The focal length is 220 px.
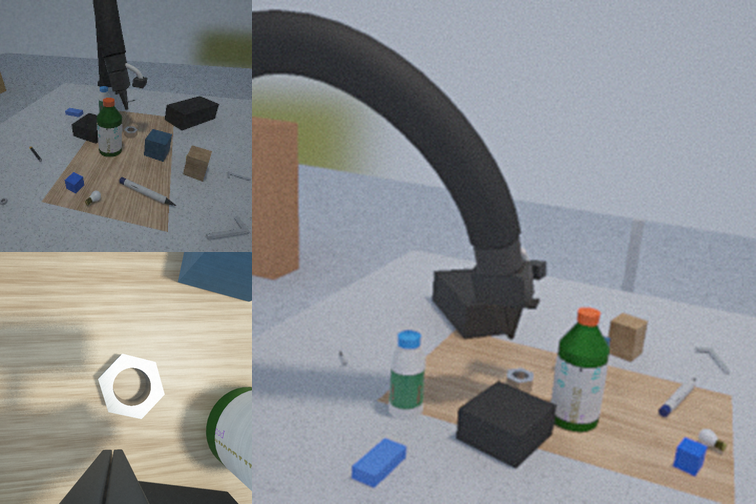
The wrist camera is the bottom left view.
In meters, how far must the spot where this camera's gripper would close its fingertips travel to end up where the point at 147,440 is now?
0.092

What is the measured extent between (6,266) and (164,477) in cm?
18.7

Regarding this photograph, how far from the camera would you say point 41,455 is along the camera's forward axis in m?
0.164

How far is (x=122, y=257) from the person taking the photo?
0.513 feet

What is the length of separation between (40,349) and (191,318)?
0.111m

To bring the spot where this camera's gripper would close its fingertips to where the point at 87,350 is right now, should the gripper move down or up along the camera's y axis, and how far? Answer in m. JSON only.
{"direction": "up", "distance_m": 0.048}

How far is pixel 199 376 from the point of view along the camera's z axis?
0.550ft

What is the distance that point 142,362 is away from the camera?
5.63 inches

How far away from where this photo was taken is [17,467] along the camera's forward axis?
0.163m

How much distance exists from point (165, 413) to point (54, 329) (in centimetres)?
10.1

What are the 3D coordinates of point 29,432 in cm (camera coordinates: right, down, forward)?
(-6.7, 3.9, 16.2)

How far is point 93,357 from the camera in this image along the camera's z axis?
161 millimetres

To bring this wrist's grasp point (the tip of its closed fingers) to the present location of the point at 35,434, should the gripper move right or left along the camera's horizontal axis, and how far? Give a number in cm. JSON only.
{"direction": "left", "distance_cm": 5.9}

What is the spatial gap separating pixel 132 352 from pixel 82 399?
4.9 centimetres

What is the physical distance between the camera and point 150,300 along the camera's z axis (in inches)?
6.31

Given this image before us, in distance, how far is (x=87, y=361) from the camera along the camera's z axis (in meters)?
0.161

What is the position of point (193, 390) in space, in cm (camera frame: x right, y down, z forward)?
(5.2, 0.9, 16.8)

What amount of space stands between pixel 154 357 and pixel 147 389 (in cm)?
2.5

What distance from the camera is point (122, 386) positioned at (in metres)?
0.164

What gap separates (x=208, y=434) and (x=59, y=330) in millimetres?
134

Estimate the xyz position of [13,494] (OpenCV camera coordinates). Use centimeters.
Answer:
(-8.0, 8.3, 16.4)
